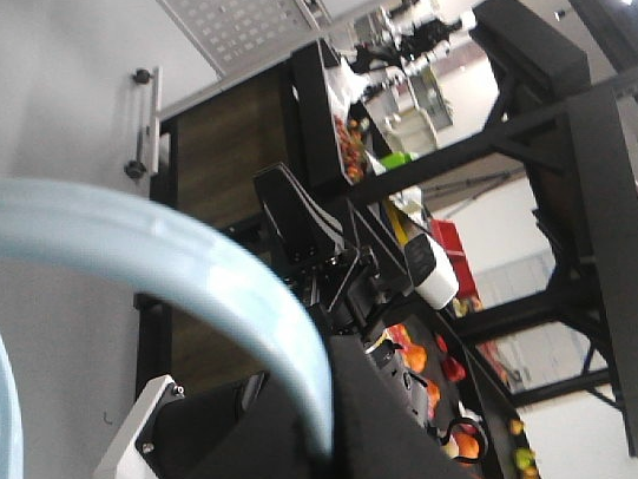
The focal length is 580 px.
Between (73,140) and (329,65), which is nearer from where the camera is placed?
(73,140)

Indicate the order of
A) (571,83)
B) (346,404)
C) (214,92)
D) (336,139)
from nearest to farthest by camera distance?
(346,404) → (571,83) → (336,139) → (214,92)

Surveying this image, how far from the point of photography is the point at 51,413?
4.458 feet

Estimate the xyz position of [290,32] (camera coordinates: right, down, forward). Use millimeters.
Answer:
(-93, -678, 1904)

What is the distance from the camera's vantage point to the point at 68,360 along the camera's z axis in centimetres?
146.1

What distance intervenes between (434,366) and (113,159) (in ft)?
4.292

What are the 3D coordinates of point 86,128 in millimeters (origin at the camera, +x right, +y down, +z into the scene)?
(-744, -357, 1872)

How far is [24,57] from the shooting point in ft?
5.688

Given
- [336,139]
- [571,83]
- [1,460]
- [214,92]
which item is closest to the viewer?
[1,460]

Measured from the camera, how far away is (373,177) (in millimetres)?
1606

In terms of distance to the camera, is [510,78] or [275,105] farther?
[275,105]

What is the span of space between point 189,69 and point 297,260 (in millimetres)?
2563

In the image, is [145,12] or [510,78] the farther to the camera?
[145,12]

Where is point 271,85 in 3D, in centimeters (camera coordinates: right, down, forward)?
(-16.3, -53.0, 200.0)

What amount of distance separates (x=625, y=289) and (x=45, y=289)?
1.396 m

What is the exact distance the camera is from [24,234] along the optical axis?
0.076 meters

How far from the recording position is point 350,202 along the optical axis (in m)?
1.578

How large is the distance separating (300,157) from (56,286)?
75.8 cm

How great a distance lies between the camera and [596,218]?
3.908 feet

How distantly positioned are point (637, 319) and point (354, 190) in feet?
2.601

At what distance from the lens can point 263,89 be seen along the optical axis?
201.5cm

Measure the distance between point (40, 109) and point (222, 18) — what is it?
61.2cm

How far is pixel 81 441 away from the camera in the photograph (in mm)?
1407
